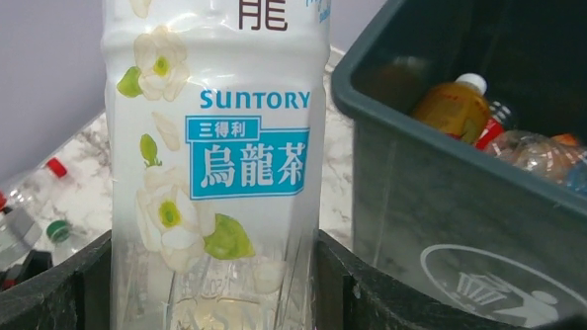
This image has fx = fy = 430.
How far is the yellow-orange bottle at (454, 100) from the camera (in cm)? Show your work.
Physical size ≈ 5.7 cm
Endpoints: (431, 89), (489, 118)
Size in pixels = √((489 - 431)² + (118 - 89)²) = 65 px
Distance = focal length × physical size / size in pixels = 430 × 5.7 / 65 = 37.7 cm
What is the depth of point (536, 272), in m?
0.266
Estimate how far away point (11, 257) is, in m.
0.295
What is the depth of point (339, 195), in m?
0.598
